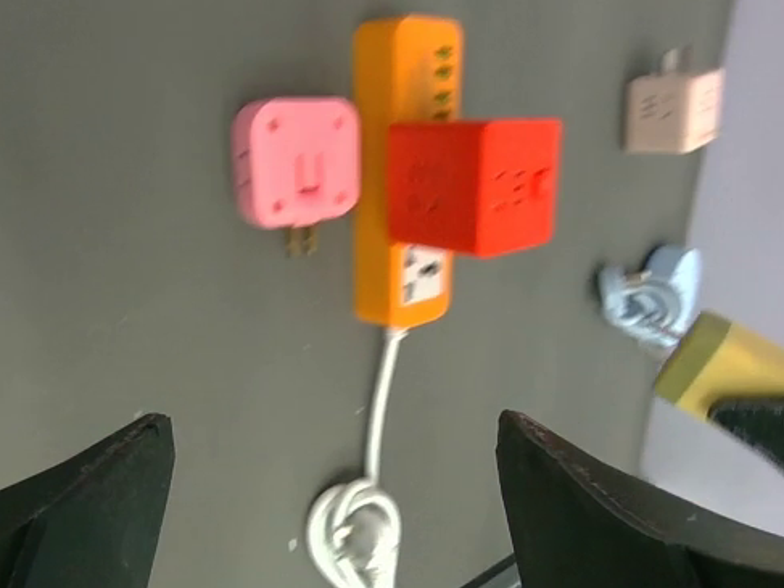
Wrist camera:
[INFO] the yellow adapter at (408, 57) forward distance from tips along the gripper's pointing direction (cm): 22.3
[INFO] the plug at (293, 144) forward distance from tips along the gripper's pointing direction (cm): 17.6
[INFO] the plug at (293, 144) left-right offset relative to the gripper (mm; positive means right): -19
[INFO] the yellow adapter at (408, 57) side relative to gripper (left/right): right
